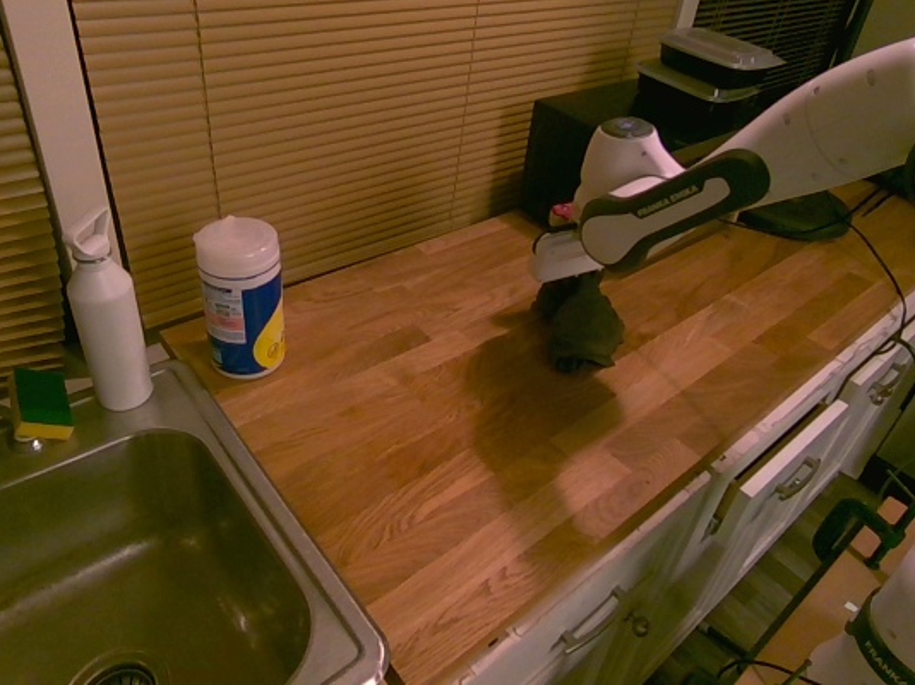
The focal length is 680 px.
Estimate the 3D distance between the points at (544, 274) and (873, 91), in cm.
50.0
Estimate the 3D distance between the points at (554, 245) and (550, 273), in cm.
5.3
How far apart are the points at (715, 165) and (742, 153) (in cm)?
2.8
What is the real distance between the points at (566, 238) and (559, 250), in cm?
2.1
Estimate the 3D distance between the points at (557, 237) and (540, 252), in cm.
3.3
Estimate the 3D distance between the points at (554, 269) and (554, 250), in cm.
4.1
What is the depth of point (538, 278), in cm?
101.7
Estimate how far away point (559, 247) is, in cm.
98.4
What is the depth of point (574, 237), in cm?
99.4
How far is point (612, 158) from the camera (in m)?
0.880
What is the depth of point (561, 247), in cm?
98.5
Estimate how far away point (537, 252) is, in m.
0.997
